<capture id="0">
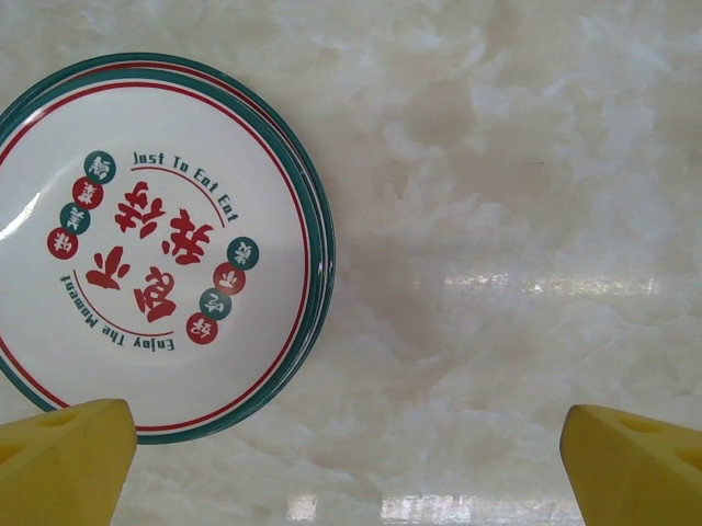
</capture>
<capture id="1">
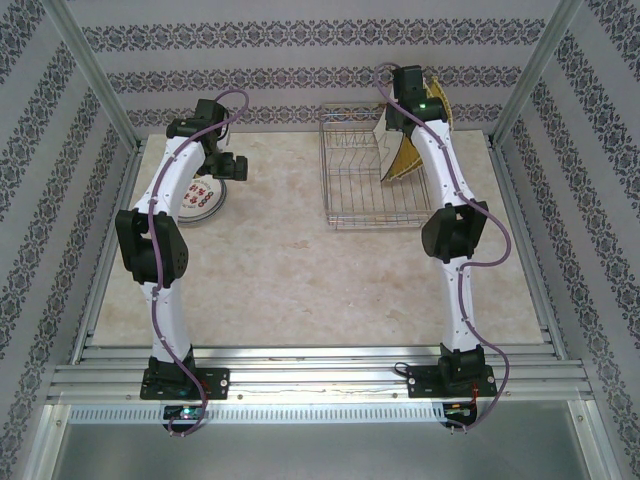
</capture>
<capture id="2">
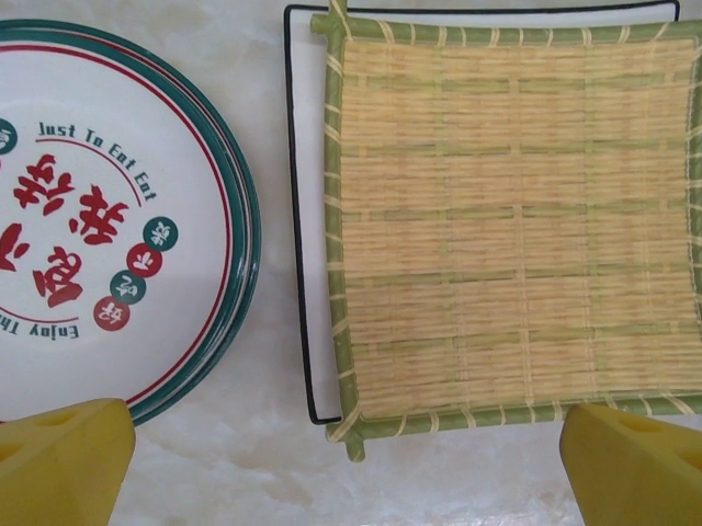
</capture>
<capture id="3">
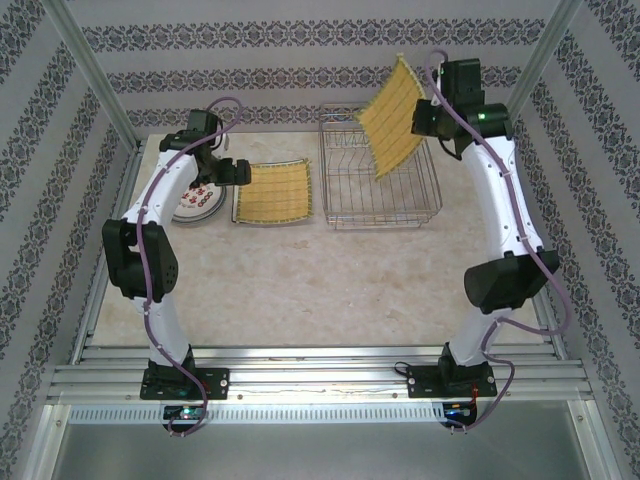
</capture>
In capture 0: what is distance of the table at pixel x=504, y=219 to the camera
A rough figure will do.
23 cm.
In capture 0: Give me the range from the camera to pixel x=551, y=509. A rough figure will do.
24 cm.
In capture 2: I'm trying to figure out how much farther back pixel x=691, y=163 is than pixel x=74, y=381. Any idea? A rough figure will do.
4 cm.
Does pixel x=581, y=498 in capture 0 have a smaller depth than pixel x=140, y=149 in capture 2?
Yes.
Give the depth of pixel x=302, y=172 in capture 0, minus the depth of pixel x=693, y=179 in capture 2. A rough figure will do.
-4 cm.
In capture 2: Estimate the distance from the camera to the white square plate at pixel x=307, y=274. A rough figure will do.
22 cm.
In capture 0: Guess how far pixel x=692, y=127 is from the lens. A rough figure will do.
22 cm.
